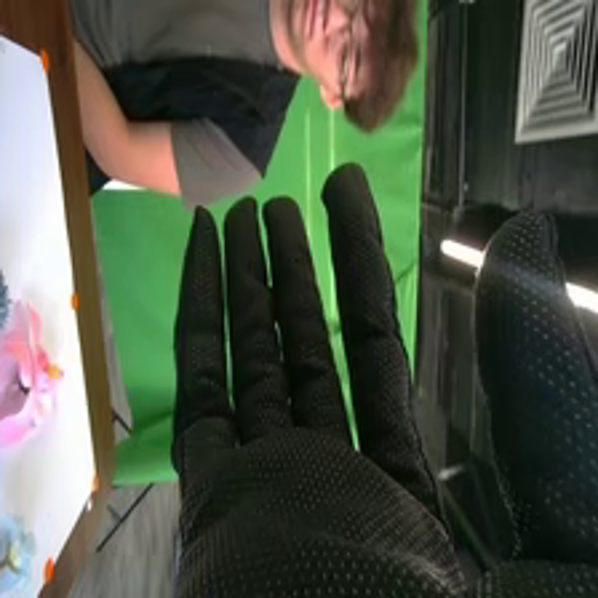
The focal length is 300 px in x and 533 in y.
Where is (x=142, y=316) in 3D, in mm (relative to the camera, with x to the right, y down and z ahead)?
(-715, 49, 1349)

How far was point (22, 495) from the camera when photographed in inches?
10.69

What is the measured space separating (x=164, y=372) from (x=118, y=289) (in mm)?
285

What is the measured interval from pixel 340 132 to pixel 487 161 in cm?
150.0

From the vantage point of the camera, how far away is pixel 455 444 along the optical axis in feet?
8.30

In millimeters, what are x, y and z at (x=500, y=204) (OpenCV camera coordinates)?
(1411, -371, 2126)

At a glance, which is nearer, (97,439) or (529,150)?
(97,439)

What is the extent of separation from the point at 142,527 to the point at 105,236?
4.750ft

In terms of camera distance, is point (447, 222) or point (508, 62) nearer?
point (508, 62)

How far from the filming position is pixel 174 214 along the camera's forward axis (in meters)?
1.31

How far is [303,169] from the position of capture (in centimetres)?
134.7

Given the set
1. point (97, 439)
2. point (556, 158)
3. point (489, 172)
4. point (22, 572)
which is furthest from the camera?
point (489, 172)

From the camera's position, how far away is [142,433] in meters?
1.45

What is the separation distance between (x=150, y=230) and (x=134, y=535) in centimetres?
143.6

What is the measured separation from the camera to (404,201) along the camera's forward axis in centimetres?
143.3

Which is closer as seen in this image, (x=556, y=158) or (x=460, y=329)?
(x=556, y=158)

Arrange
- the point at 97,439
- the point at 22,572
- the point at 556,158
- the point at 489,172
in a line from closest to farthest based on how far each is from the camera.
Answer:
the point at 22,572 < the point at 97,439 < the point at 556,158 < the point at 489,172

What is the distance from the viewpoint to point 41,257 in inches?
12.03

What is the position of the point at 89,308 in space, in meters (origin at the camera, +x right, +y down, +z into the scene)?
(-0.274, 0.008, 0.385)

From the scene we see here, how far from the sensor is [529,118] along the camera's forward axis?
1787 millimetres

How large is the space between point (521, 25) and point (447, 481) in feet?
6.67

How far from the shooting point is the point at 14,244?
0.28 meters

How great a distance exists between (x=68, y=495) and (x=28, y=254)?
0.501ft
